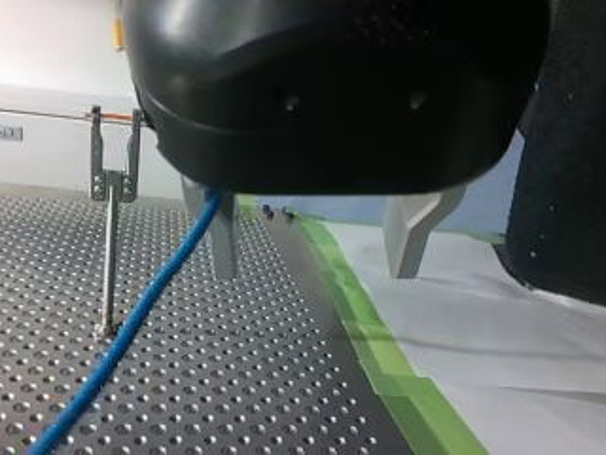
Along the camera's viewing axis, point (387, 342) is 492 millimeters out.
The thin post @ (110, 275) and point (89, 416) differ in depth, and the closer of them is point (89, 416).
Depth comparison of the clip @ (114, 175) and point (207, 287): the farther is point (207, 287).
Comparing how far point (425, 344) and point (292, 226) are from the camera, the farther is point (292, 226).
